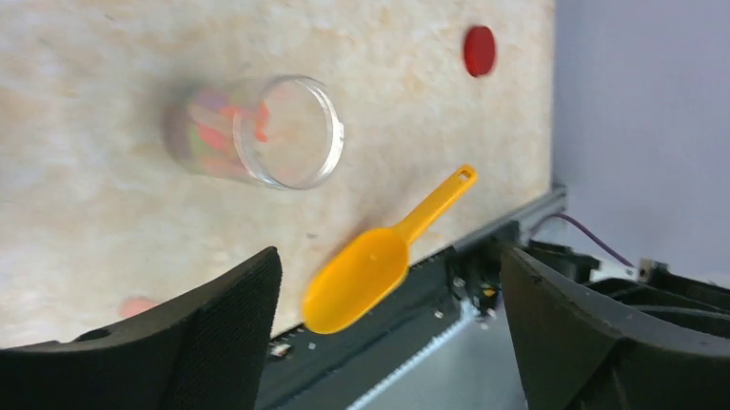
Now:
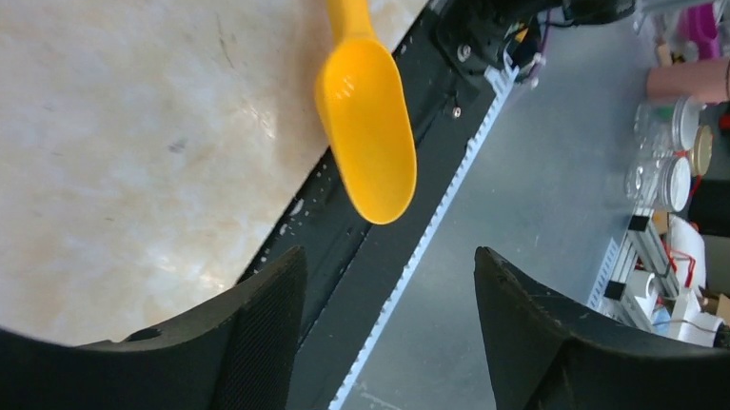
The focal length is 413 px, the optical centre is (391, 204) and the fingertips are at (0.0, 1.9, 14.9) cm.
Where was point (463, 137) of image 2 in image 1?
[432, 332]
